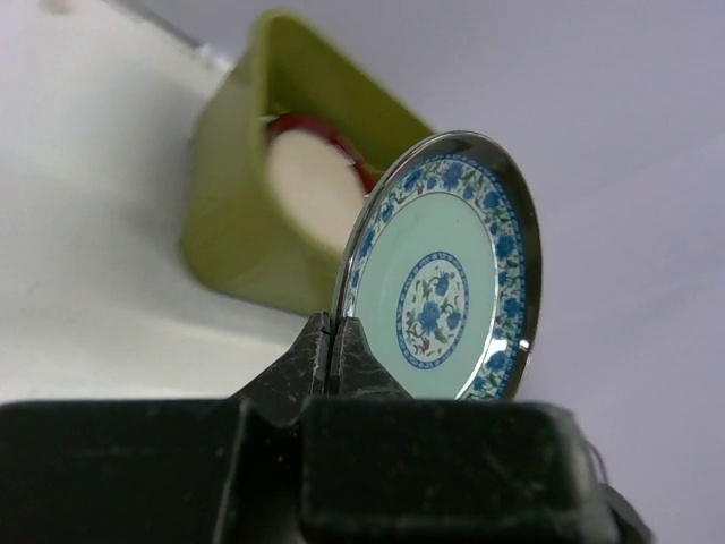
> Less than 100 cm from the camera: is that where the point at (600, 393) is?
Yes
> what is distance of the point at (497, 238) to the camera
In this image, the depth of the point at (497, 238) is roughly 22.7 cm.
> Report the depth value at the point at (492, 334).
The point at (492, 334) lies at roughly 23.7 cm from the camera.
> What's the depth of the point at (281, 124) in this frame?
Along the camera's viewing axis, the point at (281, 124) is 50.2 cm out.
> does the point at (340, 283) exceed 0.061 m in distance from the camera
Yes
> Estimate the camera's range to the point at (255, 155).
The point at (255, 155) sits 32.9 cm from the camera.
